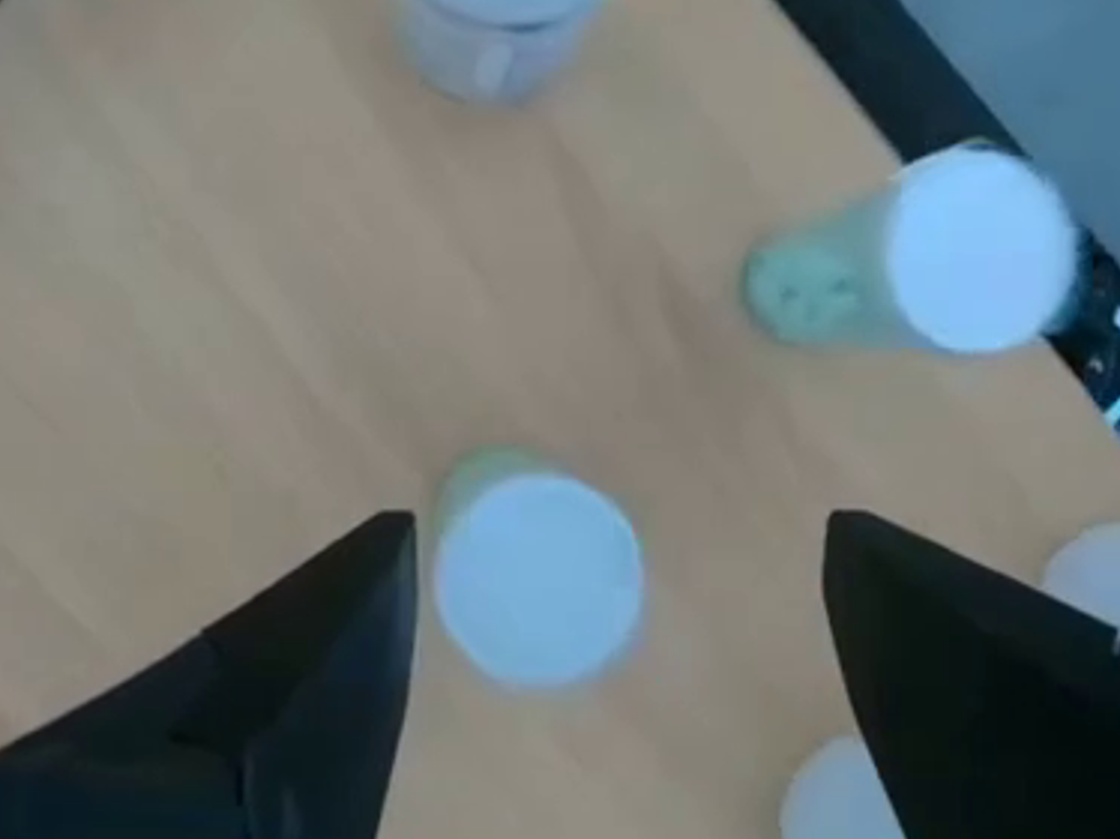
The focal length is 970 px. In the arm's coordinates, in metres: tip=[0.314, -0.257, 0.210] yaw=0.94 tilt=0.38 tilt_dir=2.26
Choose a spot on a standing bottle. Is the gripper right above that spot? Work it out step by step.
Standing bottle: pixel (537, 576)
Where the gripper would land: (591, 554)
Gap right in the picture: about -0.007 m
Gap up in the picture: about -0.003 m
Picture right, in the arm's axes = (cos(yaw), sin(yaw)) = (cos(0.94), sin(0.94)) = (0.590, 0.808)
Picture up, in the arm's axes = (-sin(yaw), cos(yaw)) = (-0.808, 0.590)
Move = gap right * picture right + gap up * picture up = -0.007 * (0.590, 0.808) + (-0.003) * (-0.808, 0.590) = (-0.002, -0.007) m
Target = tip + move = (0.314, -0.257) + (-0.002, -0.007) = (0.312, -0.264) m
Distance to move = sqrt((-0.002)^2 + (-0.007)^2) = 0.007 m
Lined up (within 0.02 m)? 0.007 < 0.02, so yes
